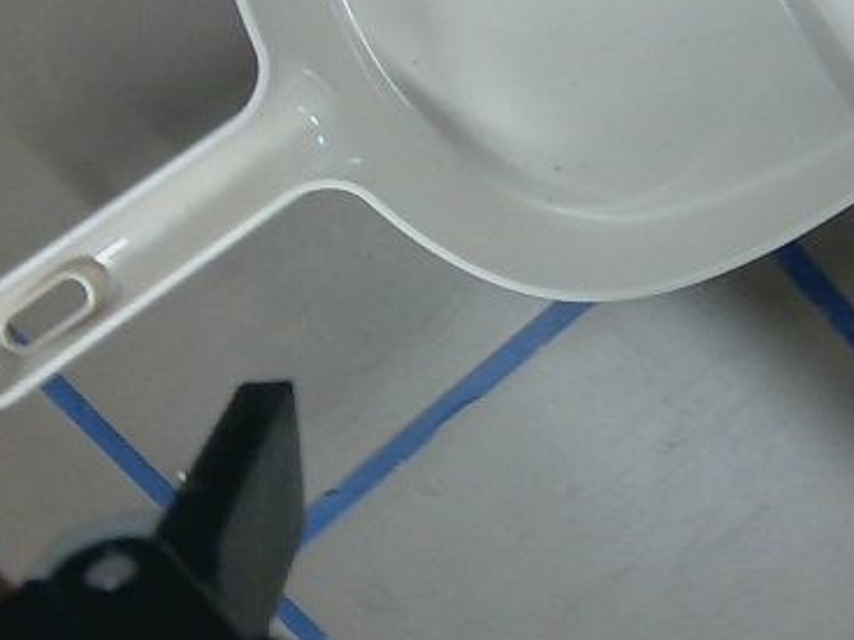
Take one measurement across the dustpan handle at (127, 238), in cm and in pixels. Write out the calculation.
True size ≈ 3.3 cm
Endpoints: (106, 208), (165, 291)
Size in pixels = √((165 − 106)² + (291 − 208)²) = 102 px
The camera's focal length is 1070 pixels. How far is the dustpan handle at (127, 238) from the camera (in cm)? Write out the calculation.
Distance from the camera = focal length × true size / size in pixels = 1070 × 3.3 / 102 = 34.6 cm
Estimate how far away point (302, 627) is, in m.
0.397
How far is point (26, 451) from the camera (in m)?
0.398
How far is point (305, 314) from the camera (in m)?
0.385
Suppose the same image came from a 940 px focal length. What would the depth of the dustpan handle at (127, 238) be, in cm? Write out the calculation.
Distance from the camera = focal length × true size / size in pixels = 940 × 3.3 / 102 = 30.4 cm
